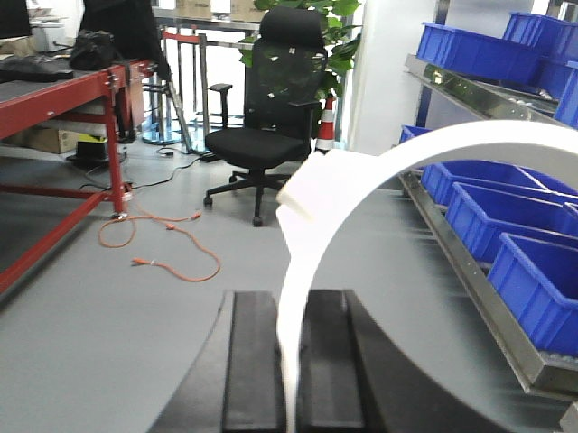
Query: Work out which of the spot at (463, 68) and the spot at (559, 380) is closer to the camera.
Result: the spot at (559, 380)
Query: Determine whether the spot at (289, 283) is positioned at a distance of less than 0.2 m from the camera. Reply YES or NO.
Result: YES
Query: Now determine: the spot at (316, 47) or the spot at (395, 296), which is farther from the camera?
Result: the spot at (316, 47)
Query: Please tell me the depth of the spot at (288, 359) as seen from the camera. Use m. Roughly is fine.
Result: approx. 0.1 m
